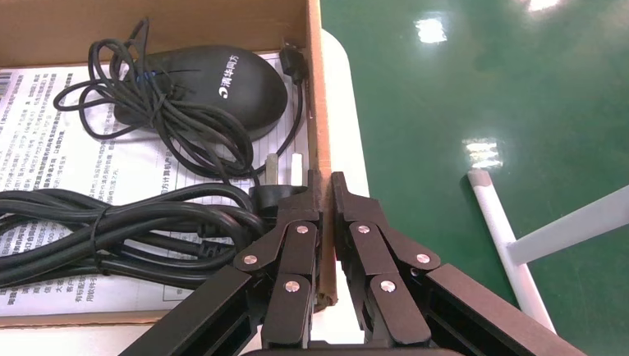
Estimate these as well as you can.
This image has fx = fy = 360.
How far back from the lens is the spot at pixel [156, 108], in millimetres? about 197 mm
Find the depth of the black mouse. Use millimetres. about 205 mm
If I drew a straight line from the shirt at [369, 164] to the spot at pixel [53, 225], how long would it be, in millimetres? I don't see the shirt anywhere in the frame.
